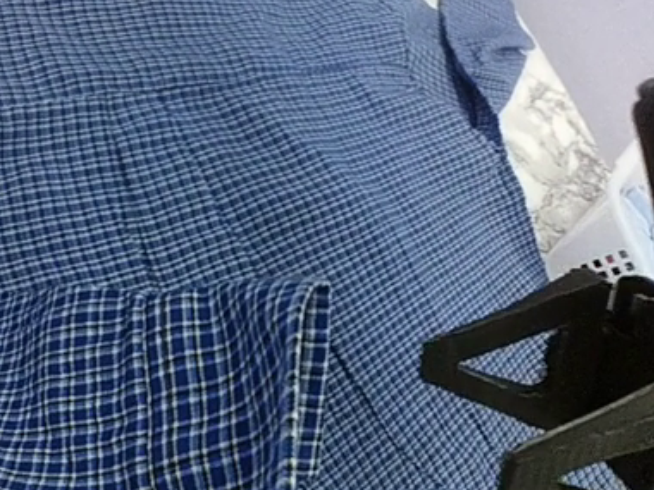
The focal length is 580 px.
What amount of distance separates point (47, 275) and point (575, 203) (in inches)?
20.03

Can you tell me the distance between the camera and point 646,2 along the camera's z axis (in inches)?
24.98

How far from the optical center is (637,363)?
19.4 cm

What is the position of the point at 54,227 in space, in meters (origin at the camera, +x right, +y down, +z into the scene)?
(-0.132, -0.009, 0.261)

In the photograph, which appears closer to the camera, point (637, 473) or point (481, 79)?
point (637, 473)

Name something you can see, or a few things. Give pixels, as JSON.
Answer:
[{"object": "sleeve", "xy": [49, 471]}]

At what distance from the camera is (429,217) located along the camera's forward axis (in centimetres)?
42.2

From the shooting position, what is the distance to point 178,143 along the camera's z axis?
0.318 m

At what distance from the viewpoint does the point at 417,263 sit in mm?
393

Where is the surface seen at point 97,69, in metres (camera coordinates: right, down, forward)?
(-0.127, -0.100, 0.298)

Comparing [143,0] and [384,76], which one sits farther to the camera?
[384,76]

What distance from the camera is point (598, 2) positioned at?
2.246ft

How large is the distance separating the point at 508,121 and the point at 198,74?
33.5cm

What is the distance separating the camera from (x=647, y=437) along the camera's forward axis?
13.2 centimetres

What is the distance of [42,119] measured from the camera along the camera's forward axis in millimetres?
273

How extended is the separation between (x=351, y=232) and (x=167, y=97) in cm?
14.0

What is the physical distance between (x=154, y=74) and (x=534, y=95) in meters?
0.451

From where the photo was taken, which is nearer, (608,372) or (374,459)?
(608,372)
